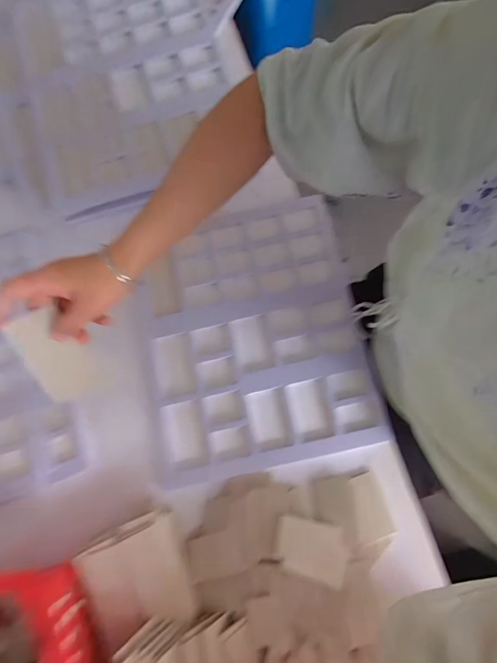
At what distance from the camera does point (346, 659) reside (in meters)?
0.42

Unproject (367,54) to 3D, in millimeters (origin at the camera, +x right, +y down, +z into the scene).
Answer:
(85, -196, 258)

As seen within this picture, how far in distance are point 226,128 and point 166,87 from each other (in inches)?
15.87

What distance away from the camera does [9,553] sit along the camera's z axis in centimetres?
52.0

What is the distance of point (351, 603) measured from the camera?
0.45 meters

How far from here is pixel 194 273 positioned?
0.61m

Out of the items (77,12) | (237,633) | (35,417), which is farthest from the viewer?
(77,12)

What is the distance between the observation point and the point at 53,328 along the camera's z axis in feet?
1.24

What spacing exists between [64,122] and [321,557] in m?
0.79

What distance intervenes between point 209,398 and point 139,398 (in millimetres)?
106

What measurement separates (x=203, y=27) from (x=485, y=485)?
81.1 cm

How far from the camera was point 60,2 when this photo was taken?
2.292 feet

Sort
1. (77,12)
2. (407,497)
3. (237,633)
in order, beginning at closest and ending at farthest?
1. (237,633)
2. (407,497)
3. (77,12)

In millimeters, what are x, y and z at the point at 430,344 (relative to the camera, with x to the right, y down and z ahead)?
(169, 13, 324)

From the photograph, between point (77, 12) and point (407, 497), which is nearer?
point (407, 497)

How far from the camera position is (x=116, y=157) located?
61.6cm

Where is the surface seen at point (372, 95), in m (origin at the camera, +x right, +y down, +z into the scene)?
(0.091, -0.171, 0.261)

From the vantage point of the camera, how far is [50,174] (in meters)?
0.60

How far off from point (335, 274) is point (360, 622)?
49.2 cm

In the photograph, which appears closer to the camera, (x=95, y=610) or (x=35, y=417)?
(x=95, y=610)

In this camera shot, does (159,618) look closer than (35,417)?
Yes

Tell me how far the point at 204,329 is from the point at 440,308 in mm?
365

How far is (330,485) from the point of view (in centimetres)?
51.1
